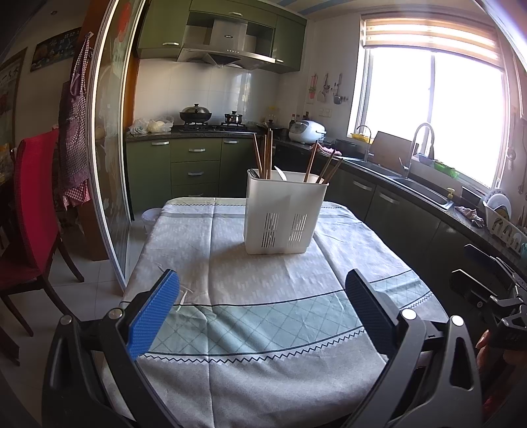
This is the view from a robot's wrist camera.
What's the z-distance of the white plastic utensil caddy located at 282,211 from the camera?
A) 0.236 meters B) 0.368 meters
B)
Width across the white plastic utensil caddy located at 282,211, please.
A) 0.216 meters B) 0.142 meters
B)
